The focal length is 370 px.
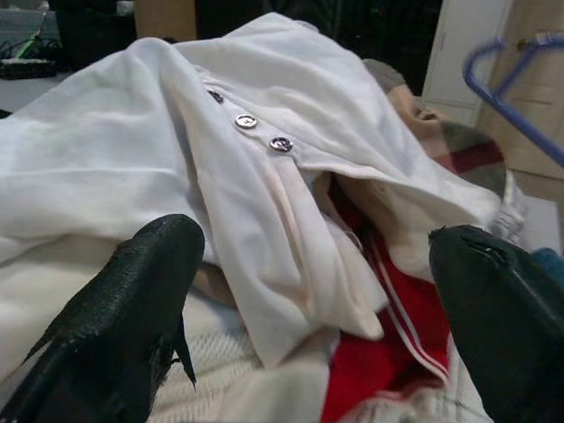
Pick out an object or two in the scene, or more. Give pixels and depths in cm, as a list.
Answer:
- white shirt (263,165): 16.4 cm

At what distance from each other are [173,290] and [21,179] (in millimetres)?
104

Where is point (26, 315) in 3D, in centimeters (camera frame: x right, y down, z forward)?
(-8.9, 3.6, 12.9)

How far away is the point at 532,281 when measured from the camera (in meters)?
0.067

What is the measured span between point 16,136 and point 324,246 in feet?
0.468

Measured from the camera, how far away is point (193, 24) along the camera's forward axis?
83.8 centimetres

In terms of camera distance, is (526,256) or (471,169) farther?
(471,169)

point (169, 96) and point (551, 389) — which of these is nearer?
point (551, 389)

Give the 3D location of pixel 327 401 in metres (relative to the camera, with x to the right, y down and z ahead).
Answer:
(0.021, 0.088, 0.171)

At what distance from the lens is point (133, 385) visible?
0.219ft

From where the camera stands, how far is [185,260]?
0.093 meters

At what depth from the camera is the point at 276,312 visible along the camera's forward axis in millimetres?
147

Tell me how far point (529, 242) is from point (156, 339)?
16.50 inches

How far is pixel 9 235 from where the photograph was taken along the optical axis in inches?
5.15

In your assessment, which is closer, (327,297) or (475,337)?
(475,337)

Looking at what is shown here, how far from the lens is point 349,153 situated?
181 mm

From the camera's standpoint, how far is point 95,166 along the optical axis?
150 mm

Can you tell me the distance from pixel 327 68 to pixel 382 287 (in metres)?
0.137
